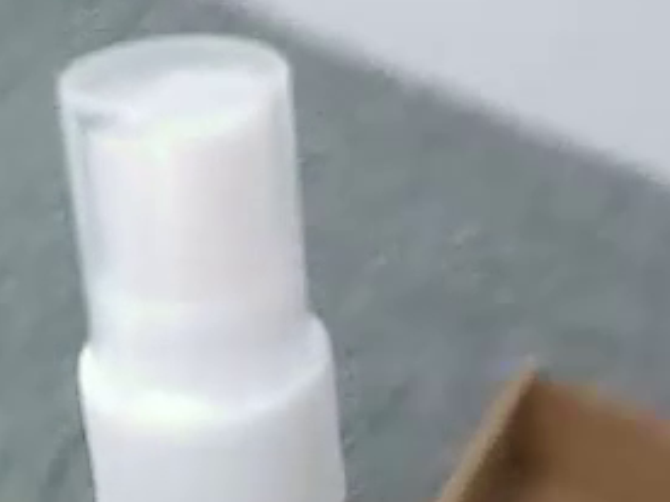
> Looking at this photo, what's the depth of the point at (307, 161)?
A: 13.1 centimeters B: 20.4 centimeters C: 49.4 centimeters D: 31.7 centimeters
C
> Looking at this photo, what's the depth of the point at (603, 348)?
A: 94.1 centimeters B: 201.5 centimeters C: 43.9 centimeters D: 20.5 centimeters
C
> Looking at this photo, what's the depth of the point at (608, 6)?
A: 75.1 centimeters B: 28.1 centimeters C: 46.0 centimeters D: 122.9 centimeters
C
